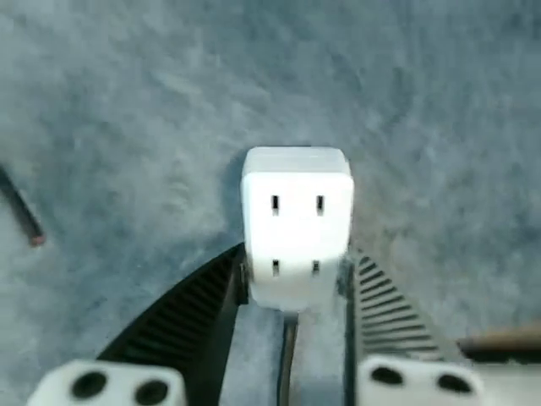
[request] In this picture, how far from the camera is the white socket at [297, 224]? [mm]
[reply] 120 millimeters
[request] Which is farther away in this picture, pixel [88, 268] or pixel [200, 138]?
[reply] pixel [88, 268]
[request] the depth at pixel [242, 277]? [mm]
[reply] 126 millimeters
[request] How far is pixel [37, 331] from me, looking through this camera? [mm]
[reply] 166 millimeters
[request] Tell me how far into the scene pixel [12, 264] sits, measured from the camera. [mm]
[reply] 153 millimeters
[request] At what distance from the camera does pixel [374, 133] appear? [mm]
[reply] 119 millimeters
